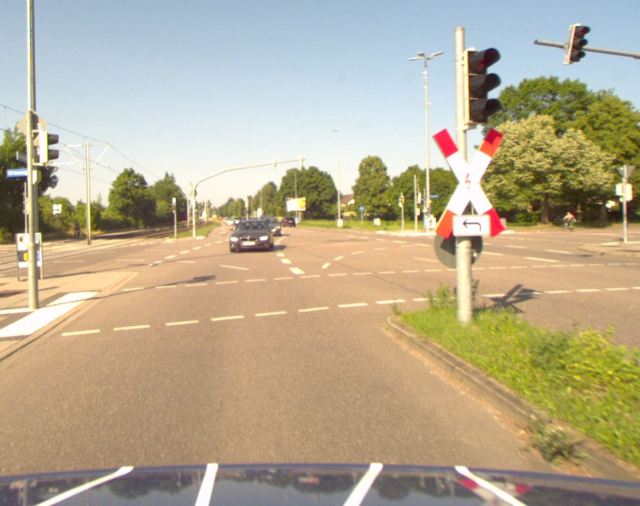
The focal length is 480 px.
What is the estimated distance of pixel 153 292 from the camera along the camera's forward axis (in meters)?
10.3

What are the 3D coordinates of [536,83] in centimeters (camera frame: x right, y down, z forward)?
(2853, -2364, 7432)

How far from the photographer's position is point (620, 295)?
1093cm

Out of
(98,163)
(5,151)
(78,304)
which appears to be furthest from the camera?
(5,151)

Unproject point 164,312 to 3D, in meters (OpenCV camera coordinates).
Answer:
(-2.80, 1.05, 8.21)

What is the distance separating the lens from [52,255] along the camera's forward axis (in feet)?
75.4

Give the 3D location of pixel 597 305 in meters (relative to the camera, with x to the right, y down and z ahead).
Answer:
(4.46, 0.85, 9.53)

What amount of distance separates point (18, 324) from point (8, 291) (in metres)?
4.35

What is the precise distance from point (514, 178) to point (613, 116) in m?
14.3

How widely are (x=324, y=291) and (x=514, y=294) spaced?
3669mm

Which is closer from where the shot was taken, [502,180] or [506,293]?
[506,293]

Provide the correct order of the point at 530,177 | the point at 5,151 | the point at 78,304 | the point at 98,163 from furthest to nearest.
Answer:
the point at 530,177
the point at 5,151
the point at 98,163
the point at 78,304

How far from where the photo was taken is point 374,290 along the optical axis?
1075 centimetres

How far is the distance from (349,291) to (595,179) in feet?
159

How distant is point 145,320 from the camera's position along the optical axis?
7479 millimetres

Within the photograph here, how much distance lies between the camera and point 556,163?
2071 inches

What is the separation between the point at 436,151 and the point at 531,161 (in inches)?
2136

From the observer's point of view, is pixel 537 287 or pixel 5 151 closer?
pixel 537 287

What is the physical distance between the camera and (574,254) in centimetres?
2259

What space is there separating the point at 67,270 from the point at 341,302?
10.9m

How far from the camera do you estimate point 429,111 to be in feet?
135

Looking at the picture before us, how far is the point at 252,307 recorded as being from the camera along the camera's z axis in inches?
345

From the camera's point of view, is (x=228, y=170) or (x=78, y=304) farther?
(x=228, y=170)
